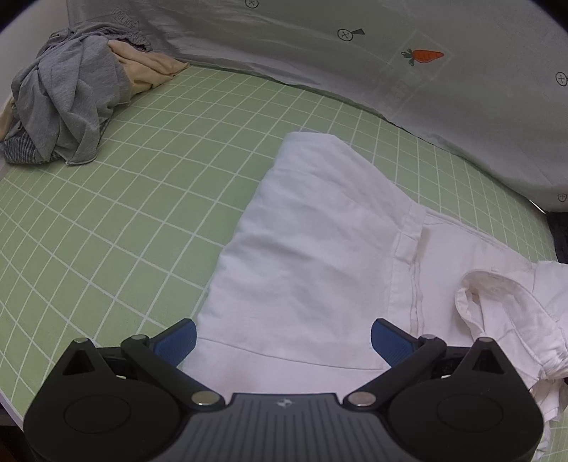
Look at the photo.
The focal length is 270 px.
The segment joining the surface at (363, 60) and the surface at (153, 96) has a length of 15.2 inches.
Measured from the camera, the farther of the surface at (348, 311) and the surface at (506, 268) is the surface at (506, 268).
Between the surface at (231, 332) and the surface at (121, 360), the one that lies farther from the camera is the surface at (231, 332).
